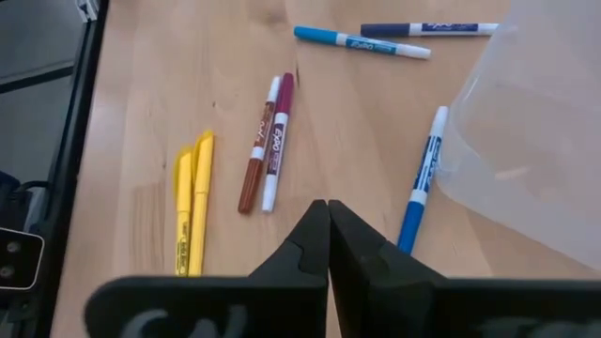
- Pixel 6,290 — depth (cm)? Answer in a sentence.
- The distance from the camera to pixel 6,290 is 22.3cm.
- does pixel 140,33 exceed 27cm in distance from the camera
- Yes
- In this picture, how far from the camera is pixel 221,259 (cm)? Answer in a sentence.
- In this image, the depth of pixel 221,259 is roughly 24.0cm.
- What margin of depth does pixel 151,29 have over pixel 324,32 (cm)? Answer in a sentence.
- The front-to-back separation from pixel 324,32 back to pixel 151,29 is 7.3cm.
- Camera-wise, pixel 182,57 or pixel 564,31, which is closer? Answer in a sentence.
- Weighing pixel 182,57 against pixel 564,31 for camera distance, the nearer is pixel 564,31.
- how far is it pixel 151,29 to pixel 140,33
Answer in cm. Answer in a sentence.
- The distance of pixel 151,29 from pixel 140,33 is about 1.6cm.
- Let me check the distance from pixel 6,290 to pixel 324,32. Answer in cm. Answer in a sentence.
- The vector from pixel 6,290 to pixel 324,32 has a length of 35.1cm.
